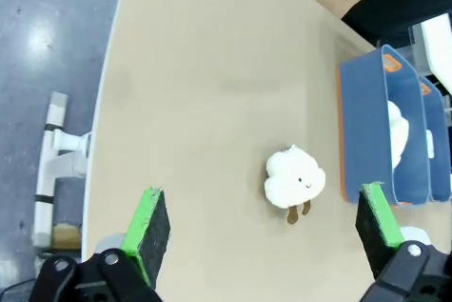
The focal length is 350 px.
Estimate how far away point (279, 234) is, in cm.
42.2
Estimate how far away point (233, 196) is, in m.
0.381
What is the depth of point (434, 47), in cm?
127.6
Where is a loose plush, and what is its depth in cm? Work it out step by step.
Location: (294, 173)
Endpoints: (281, 151), (303, 204)
Size in pixels = √((303 - 281)² + (204 - 151)²) = 57 px
Real size ≈ 7.2 cm
Depth = focal length × real size / size in pixels = 350 × 7.2 / 57 = 44.2 cm
